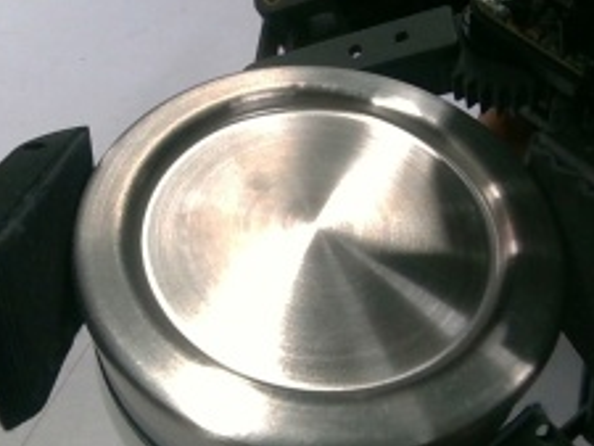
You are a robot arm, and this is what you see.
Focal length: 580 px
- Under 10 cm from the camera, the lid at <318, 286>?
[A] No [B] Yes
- B
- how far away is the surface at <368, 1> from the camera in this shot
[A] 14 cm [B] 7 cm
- A
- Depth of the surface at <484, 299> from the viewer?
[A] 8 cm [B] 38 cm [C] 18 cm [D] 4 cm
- A
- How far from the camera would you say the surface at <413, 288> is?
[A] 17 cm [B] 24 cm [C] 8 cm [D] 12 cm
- C
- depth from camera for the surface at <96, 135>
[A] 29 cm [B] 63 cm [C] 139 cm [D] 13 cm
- A
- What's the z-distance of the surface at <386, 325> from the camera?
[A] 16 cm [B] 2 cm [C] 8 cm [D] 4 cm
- C
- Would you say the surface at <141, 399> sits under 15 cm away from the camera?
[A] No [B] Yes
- B
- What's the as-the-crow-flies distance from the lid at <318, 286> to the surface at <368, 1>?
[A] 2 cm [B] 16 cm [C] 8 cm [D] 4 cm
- C
